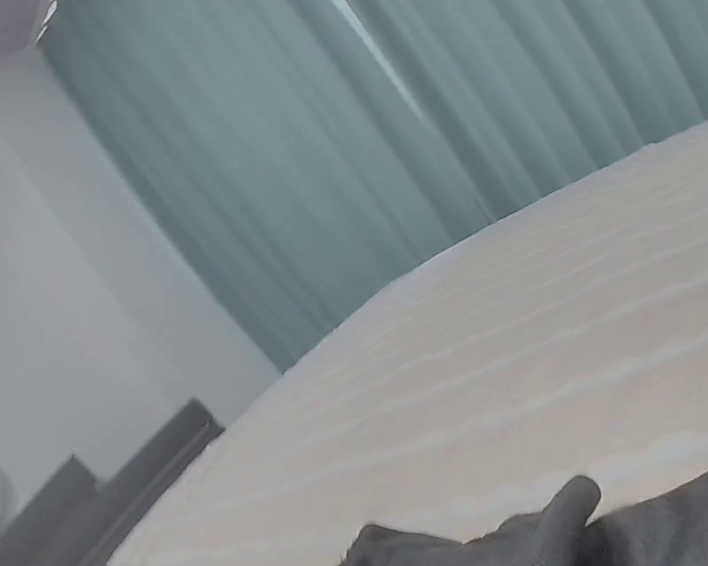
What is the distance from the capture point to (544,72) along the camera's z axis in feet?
4.254

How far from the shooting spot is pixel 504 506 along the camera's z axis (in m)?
0.184

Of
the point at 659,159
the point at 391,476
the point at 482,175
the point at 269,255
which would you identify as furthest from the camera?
the point at 269,255

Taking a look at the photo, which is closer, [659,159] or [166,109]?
[659,159]

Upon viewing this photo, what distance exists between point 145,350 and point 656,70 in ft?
8.098

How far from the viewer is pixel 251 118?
2.003 meters

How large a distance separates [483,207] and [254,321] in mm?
1481

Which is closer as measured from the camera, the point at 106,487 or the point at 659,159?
the point at 659,159

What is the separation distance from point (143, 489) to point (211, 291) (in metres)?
1.075

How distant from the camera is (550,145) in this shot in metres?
1.366

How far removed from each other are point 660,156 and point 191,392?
2.369m

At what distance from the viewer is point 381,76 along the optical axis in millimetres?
1617

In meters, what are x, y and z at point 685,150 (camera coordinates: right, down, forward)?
(0.528, -0.266, 0.662)

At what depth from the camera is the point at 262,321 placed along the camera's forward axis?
8.444ft

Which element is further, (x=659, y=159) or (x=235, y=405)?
(x=235, y=405)

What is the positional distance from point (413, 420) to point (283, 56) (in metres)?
1.759

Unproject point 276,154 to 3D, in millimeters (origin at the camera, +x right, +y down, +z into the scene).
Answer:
(-329, -529, 2014)

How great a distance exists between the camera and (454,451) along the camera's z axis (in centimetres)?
26.5

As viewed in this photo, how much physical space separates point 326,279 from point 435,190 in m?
0.713

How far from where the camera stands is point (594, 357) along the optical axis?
9.74 inches

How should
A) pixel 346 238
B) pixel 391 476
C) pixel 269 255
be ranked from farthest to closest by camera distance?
pixel 269 255, pixel 346 238, pixel 391 476

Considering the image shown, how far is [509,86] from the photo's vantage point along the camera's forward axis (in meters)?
1.375

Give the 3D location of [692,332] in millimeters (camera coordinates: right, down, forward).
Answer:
(175, 16, 198)
